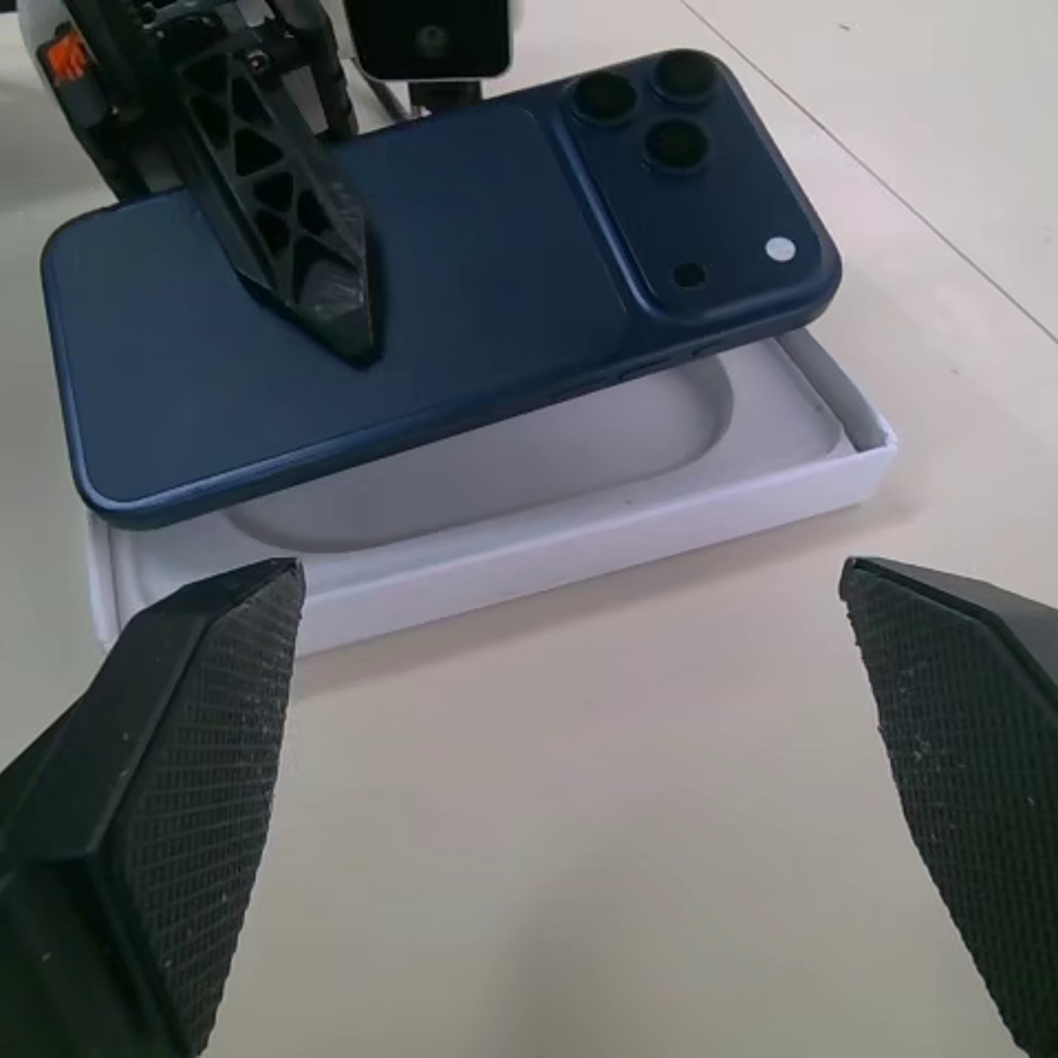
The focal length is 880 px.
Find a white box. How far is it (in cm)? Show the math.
Pixel: (532, 525)
Edge pixels: (93, 612), (874, 409)
Apparent size = √((874 - 93)² + (612 - 409)²) = 807 px
Actual size ≈ 19.1 cm
Depth = focal length × actual size / apparent size = 880 × 19.1 / 807 = 20.8 cm
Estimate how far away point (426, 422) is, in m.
0.162
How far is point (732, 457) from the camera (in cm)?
21.7
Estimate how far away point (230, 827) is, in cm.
7.5
